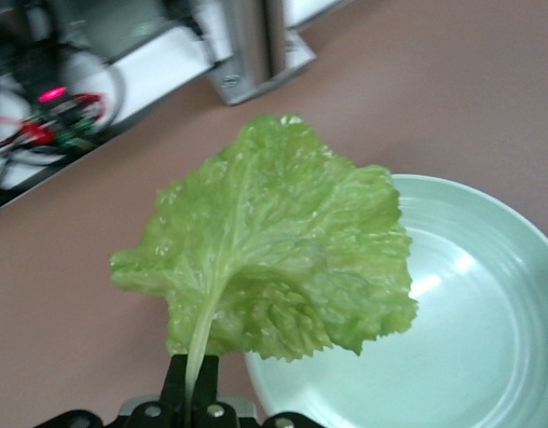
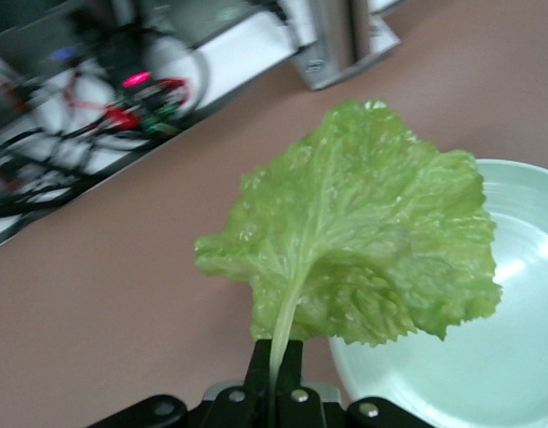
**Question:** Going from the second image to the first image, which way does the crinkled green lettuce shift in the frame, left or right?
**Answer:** left

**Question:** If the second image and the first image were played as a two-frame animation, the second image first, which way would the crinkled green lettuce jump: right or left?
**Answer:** left

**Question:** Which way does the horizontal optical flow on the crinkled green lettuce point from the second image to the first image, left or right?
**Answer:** left

